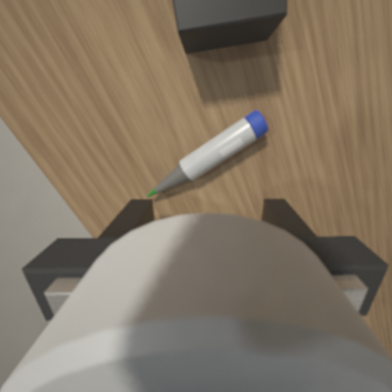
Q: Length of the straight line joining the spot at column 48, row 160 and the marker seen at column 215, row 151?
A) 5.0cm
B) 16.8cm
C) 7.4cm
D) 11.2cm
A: D)
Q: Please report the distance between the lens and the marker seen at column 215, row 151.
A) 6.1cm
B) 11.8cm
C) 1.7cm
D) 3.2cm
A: B)
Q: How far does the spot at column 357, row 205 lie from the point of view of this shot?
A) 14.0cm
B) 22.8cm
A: A)
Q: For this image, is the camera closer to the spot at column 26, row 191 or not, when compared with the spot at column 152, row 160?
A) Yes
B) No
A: B)
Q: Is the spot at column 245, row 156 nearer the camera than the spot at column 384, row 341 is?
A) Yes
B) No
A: A)
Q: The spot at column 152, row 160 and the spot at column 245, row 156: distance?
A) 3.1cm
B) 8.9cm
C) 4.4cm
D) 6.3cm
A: D)
